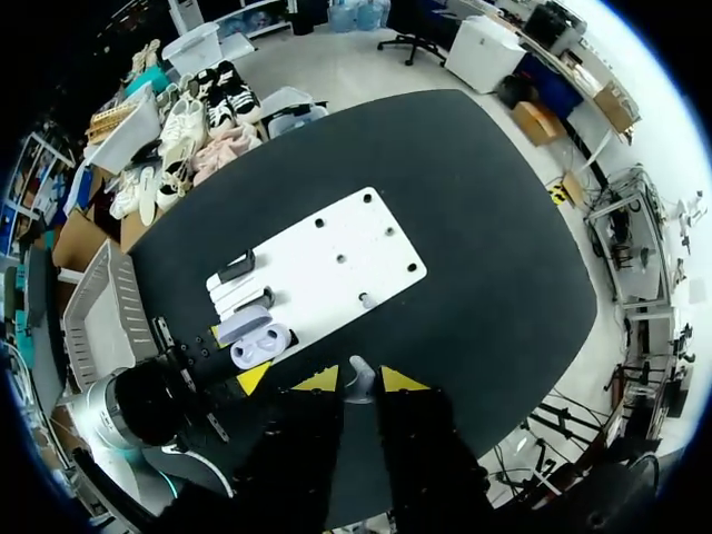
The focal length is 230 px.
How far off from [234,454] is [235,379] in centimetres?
27.0

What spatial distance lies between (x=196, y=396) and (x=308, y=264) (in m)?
0.22

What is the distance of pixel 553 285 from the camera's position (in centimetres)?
35.5

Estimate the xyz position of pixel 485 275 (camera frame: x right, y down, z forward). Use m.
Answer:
(0.202, -0.006, 0.344)

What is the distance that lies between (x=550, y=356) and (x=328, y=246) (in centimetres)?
46.6

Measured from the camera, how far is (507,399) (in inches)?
12.61

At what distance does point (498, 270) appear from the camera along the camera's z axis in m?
0.35

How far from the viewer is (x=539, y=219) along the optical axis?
1.213 ft

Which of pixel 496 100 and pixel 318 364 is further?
pixel 496 100

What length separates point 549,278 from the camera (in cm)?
35.5

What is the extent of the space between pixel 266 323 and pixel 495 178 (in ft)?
1.49

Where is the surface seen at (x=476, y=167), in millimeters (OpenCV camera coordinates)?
(221, -214, 373)

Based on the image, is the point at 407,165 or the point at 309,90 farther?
the point at 309,90

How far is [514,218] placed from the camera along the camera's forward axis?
0.36 m

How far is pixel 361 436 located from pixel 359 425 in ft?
0.07

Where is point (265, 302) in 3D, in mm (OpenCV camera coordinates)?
(-122, 29, 281)

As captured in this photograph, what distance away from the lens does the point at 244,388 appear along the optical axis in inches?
6.36

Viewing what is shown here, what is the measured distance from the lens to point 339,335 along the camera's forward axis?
0.32 metres

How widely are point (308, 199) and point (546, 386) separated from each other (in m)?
0.57

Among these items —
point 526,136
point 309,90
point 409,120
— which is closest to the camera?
point 409,120

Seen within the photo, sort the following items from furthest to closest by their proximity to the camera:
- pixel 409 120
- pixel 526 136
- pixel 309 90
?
pixel 526 136 > pixel 309 90 > pixel 409 120

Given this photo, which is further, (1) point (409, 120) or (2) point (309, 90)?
(2) point (309, 90)

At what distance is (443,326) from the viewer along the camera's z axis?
0.33 m
